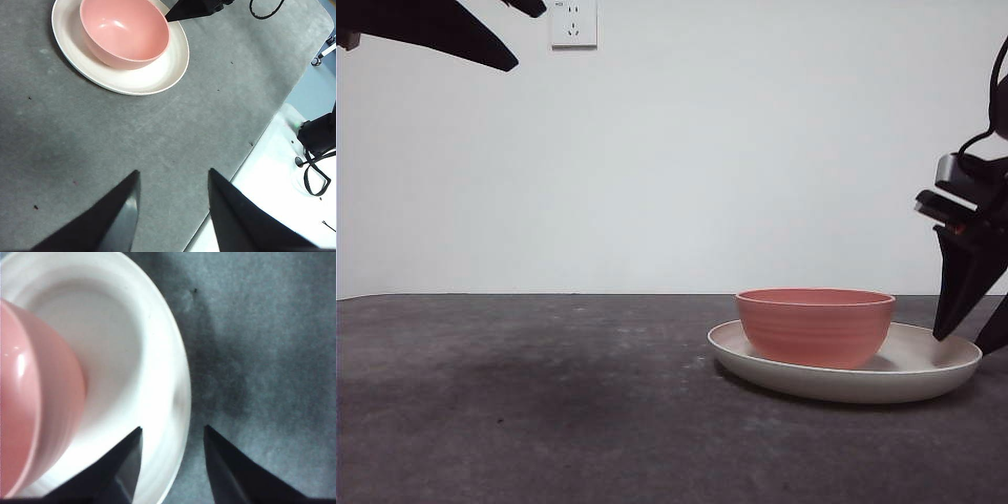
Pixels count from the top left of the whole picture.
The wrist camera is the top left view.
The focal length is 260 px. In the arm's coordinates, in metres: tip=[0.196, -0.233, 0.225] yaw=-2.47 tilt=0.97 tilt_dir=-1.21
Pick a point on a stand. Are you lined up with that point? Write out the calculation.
Stand: pixel (326, 142)
Spot straight below the gripper: (99, 232)
Offset right in the image ≈ 0.370 m
Offset up in the image ≈ 0.159 m
Image right, in the arm's axes = (cos(yaw), sin(yaw)) = (cos(-2.47), sin(-2.47)) = (-0.783, -0.622)
Image up, in the arm's axes = (-sin(yaw), cos(yaw)) = (0.622, -0.783)
Move = offset right * image right + offset up * image up = 0.370 * (-0.783, -0.622) + 0.159 * (0.622, -0.783) = (-0.191, -0.355) m
New position = tip + move = (0.196, -0.233) + (-0.191, -0.355) = (0.005, -0.588) m
Distance to move = sqrt((-0.191)^2 + (-0.355)^2) = 0.403 m
Lined up (within 0.02 m)? 0.403 >= 0.02, so no
